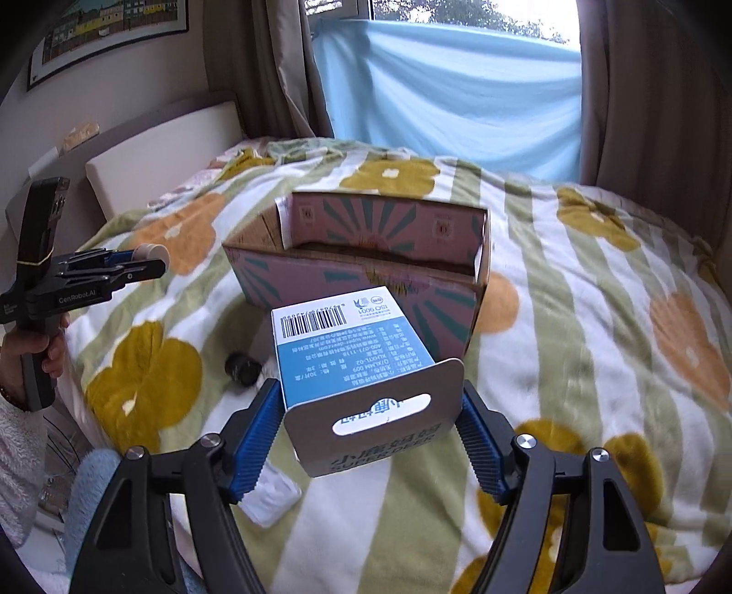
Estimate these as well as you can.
Which is it in the photo: is the blue cloth near column 494, row 99 up or down from the blue-and-white carton near column 367, row 395?
=> Up
Moving the pink cardboard box near column 324, row 244 toward the blue-and-white carton near column 367, row 395: up or down, as seen in the picture?
=> Down
Can you tell me if the blue-and-white carton near column 367, row 395 is narrow enough for a gripper that opens to 4 cm?
=> Nope
Which direction, right or left, gets the blue cloth near column 494, row 99 over to the pink cardboard box near column 324, row 244?
=> Left
Which side of the image would the blue cloth near column 494, row 99 move toward on its way to the blue-and-white carton near column 367, row 395, the left or the right?
=> Left
Does sliding the blue-and-white carton near column 367, row 395 across to the pink cardboard box near column 324, row 244 bring it closer to the camera or take it farther from the camera?
=> Farther
The blue cloth near column 494, row 99 stays put while the blue-and-white carton near column 367, row 395 is moved to it. Is that move closer to the camera or farther from the camera?
=> Farther
